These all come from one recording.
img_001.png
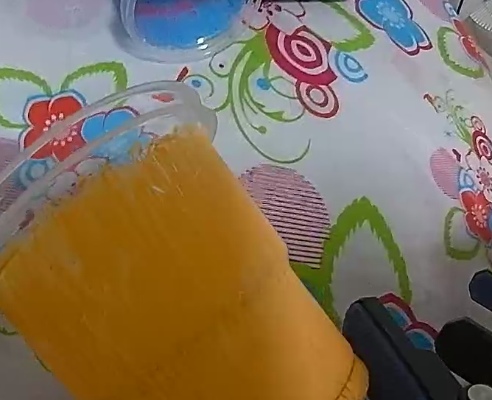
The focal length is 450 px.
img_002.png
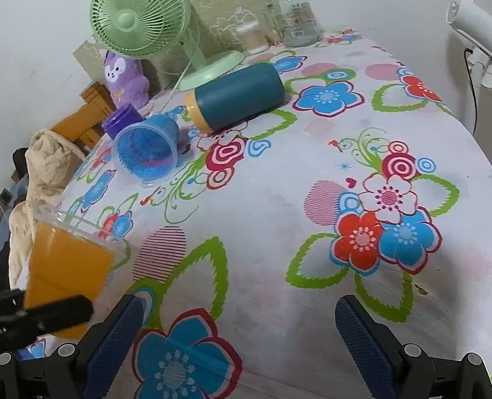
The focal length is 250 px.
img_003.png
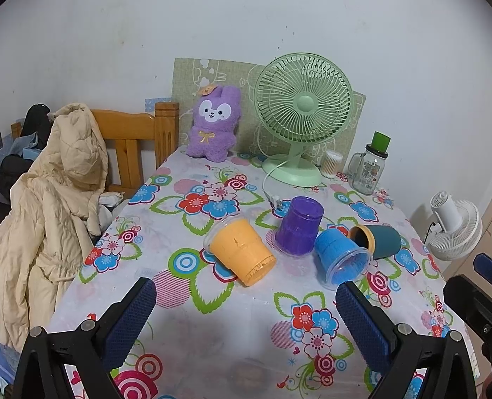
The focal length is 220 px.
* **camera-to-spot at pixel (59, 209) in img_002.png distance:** 41.6 cm.
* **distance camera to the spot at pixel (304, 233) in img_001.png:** 22.6 cm.
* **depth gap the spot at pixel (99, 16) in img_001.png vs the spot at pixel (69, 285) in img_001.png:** 16.6 cm.
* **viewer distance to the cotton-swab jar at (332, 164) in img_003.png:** 60.8 cm.
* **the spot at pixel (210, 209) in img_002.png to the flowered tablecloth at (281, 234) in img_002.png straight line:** 7.2 cm.
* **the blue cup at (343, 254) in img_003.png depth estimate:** 25.8 cm.
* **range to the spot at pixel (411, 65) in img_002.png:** 50.2 cm.
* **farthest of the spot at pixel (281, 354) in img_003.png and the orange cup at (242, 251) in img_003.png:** The orange cup at (242, 251) in img_003.png.
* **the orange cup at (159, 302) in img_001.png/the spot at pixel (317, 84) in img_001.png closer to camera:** The orange cup at (159, 302) in img_001.png.
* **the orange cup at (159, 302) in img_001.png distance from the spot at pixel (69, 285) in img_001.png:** 1.6 cm.
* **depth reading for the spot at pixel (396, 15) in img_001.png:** 36.3 cm.
